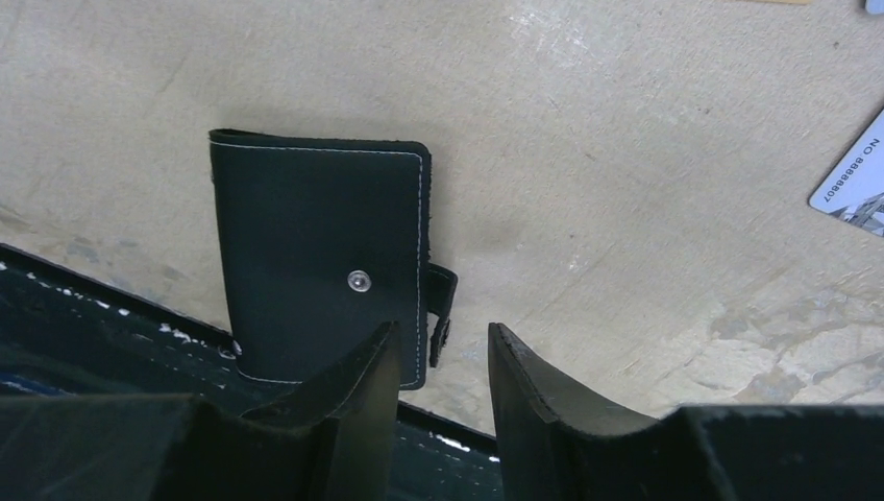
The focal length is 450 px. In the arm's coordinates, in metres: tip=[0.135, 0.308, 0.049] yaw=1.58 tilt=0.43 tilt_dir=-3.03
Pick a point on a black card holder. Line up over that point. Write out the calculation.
Black card holder: at (323, 198)
Going straight down, the gripper lands at: (449, 288)
Gap right in the image ≈ -0.042 m
Gap up in the image ≈ 0.040 m
Image right, in the arm's axes = (cos(yaw), sin(yaw)) = (cos(1.58), sin(1.58)) = (-0.009, 1.000)
Image up, in the arm's axes = (-sin(yaw), cos(yaw)) = (-1.000, -0.009)
Move = gap right · image right + gap up · image up = -0.042 · (-0.009, 1.000) + 0.040 · (-1.000, -0.009) = (-0.040, -0.042) m
Target = tip + move = (0.135, 0.308) + (-0.040, -0.042) = (0.095, 0.266) m
Distance to move = √((-0.040)² + (-0.042)²) = 0.058 m
Lined up before moving (within 0.02 m)? 0.058 ≥ 0.02, so no
